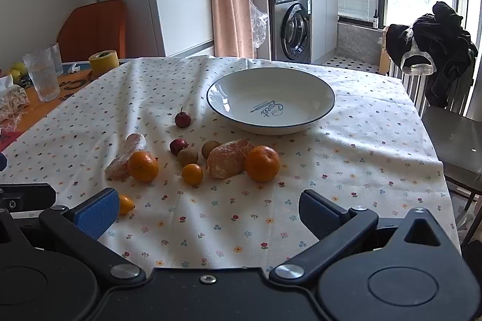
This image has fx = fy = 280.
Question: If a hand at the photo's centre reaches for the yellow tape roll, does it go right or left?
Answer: Left.

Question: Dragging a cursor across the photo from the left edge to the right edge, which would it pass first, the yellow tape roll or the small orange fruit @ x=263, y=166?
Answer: The yellow tape roll.

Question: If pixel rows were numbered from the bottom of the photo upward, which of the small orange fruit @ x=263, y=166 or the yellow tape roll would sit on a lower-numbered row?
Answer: The small orange fruit.

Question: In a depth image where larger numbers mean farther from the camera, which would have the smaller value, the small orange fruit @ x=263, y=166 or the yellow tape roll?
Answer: The small orange fruit.

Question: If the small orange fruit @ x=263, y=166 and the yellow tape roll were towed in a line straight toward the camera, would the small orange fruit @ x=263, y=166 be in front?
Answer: Yes.

